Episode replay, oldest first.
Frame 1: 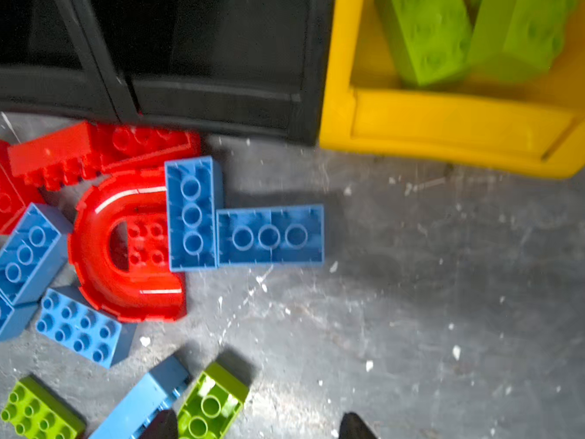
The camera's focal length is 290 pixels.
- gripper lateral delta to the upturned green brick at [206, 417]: left by 31 millimetres
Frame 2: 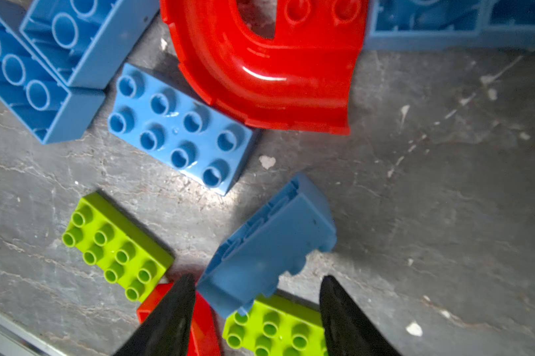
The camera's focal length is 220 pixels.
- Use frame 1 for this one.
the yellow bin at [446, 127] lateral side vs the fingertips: right
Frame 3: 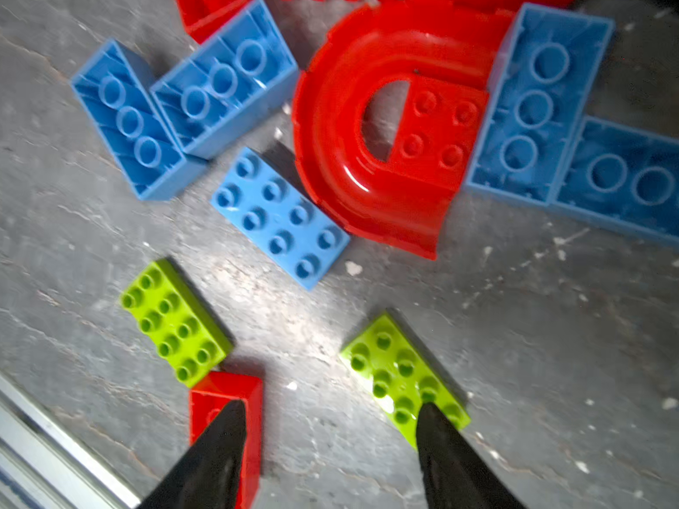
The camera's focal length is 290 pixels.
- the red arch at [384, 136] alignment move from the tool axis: right by 27 millimetres / up by 69 millimetres
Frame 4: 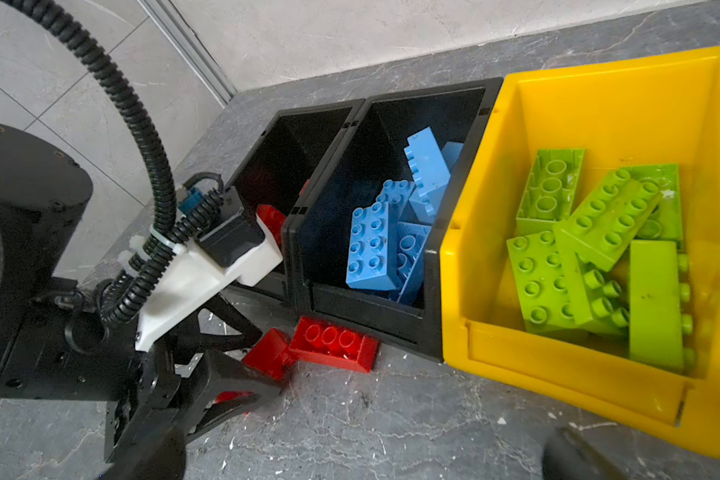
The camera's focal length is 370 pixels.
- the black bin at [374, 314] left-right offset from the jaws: right by 8 millimetres
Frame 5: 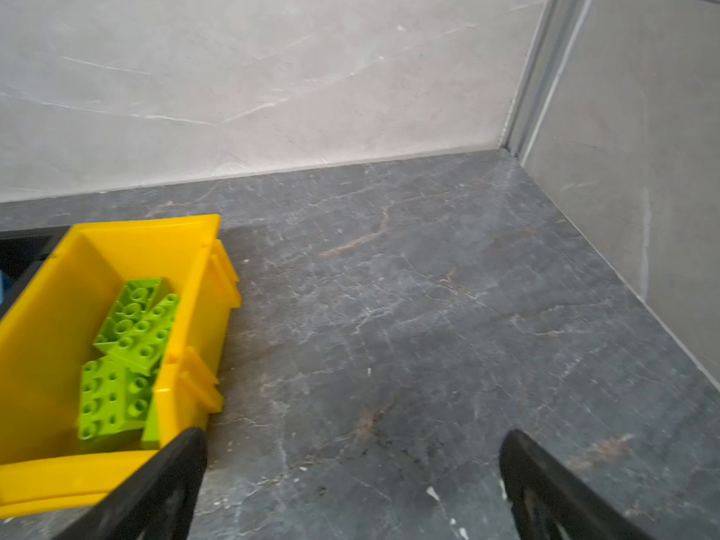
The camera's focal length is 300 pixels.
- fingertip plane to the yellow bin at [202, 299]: 125 millimetres
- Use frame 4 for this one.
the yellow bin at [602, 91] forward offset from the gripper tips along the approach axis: 179 millimetres
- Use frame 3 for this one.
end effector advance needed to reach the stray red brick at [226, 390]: 41 millimetres
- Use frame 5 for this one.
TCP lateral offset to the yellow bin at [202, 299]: left by 107 millimetres
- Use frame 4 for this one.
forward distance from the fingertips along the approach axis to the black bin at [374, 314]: 128 millimetres
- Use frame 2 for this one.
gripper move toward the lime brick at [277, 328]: right by 11 millimetres / down by 38 millimetres / forward by 4 millimetres
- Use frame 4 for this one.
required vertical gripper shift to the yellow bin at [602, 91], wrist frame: up by 57 millimetres
